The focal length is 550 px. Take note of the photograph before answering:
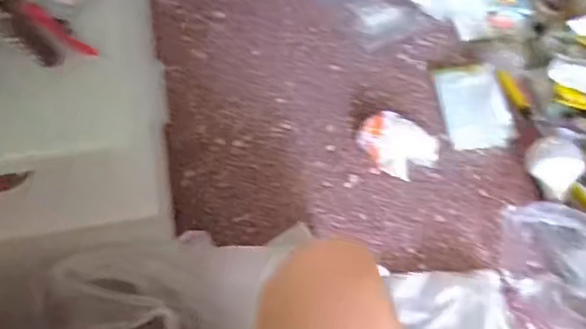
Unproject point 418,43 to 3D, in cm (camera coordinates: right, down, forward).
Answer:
(28.2, -27.2, 123.5)

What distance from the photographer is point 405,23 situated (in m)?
1.26

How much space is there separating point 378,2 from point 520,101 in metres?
0.39

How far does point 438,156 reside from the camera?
1.03 meters

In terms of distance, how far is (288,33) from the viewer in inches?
47.51

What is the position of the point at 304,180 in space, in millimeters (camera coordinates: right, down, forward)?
(21, 30, 1016)

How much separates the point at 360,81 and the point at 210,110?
0.32 meters

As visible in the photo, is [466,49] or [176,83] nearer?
[176,83]

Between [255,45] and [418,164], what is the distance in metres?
0.43

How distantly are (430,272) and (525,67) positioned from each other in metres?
0.53

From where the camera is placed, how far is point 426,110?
43.06 inches

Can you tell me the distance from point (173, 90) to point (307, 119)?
0.27 m

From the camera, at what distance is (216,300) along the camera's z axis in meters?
0.62

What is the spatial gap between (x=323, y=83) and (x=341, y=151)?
16.7 cm

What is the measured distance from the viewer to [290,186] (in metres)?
1.01

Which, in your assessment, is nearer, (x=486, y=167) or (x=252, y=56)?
(x=486, y=167)

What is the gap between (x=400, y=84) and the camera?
1.13 m

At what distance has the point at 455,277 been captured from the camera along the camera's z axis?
2.921 ft

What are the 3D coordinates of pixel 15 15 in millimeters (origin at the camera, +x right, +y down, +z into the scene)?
(-243, -130, 483)

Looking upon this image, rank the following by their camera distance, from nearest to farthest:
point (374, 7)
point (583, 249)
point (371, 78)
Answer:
1. point (583, 249)
2. point (371, 78)
3. point (374, 7)

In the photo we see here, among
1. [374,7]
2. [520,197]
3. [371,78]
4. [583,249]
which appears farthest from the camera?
[374,7]

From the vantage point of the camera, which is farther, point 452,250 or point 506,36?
point 506,36

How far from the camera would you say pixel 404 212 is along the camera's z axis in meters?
0.99
